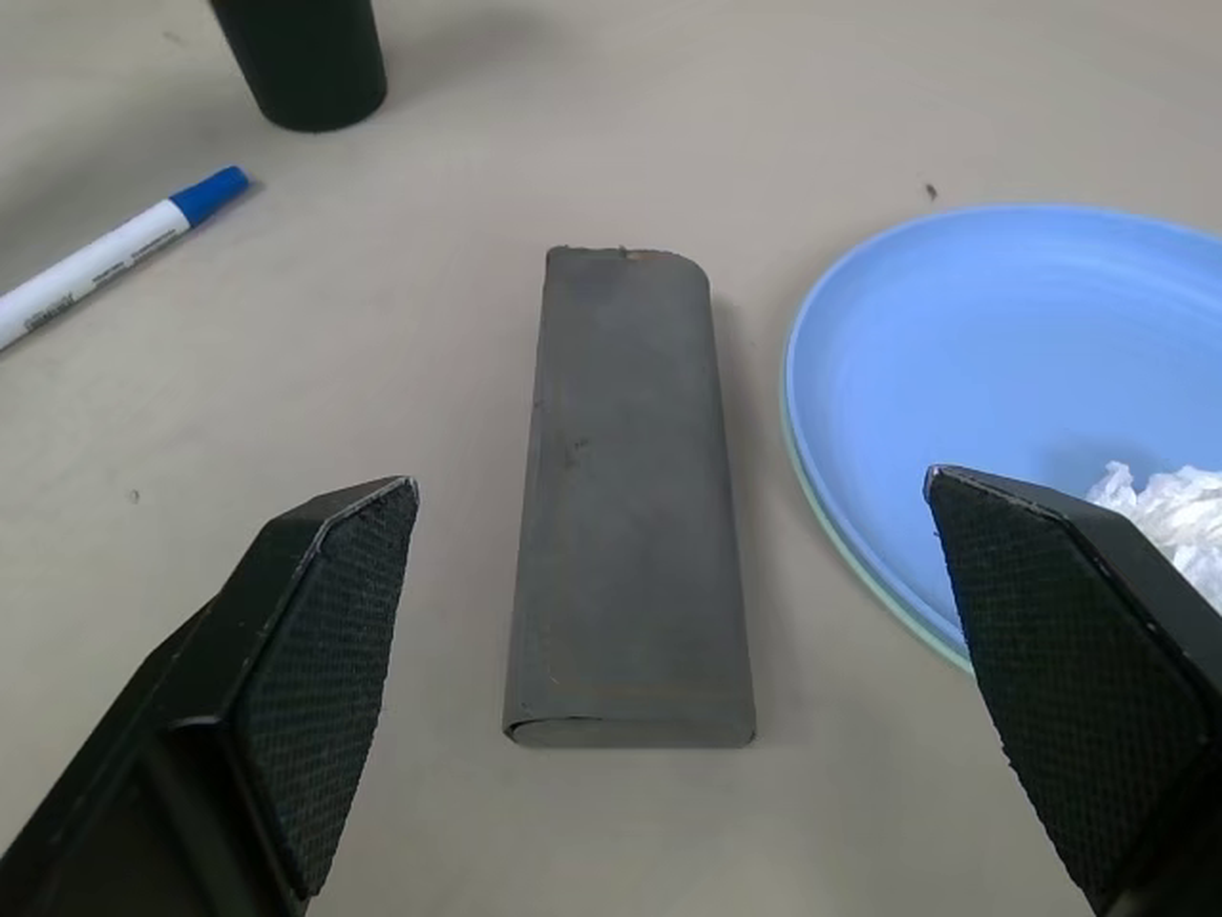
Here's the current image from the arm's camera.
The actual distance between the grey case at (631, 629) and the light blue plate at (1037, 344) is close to 0.176 m.
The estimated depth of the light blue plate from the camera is 0.257 m.
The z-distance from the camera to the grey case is 0.190 m.
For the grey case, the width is 0.057 m.
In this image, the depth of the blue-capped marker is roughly 0.281 m.
